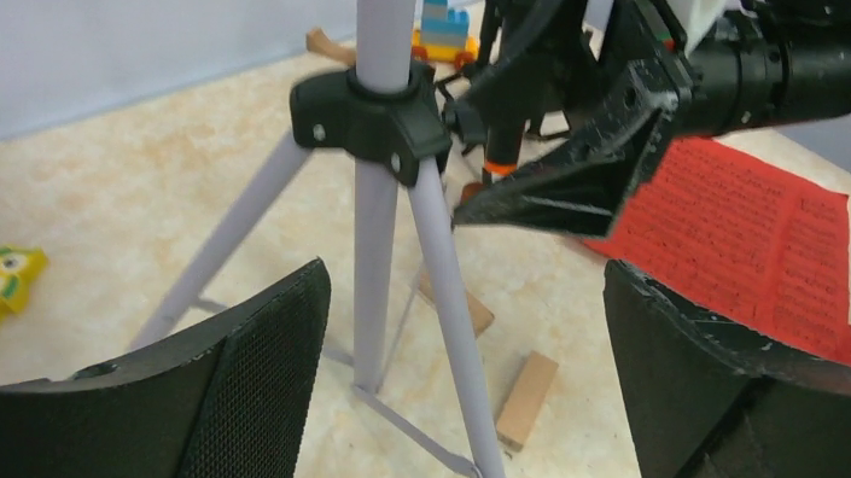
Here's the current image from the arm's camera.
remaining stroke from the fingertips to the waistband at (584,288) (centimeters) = no waistband in view
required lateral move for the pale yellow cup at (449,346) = not found
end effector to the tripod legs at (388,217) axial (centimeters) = 6.1
